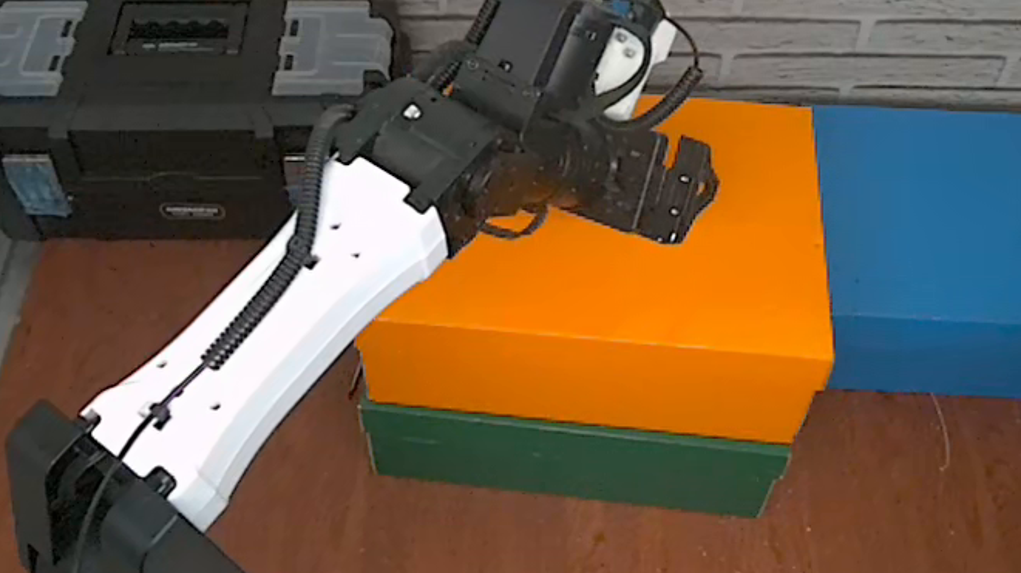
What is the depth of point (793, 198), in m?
0.843
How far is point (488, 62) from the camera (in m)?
0.596
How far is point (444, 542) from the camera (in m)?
0.926
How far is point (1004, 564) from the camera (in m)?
0.921
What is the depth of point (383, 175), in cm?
54.0
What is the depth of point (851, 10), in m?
1.165
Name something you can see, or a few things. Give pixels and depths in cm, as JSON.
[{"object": "black plastic toolbox", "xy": [68, 113], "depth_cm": 99.0}, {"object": "green shoebox", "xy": [424, 444], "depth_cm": 89.6}]
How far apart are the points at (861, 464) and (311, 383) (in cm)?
61.7
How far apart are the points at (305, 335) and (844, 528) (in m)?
0.606
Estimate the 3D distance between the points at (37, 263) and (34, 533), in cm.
67.1
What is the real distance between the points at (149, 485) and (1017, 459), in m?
0.792
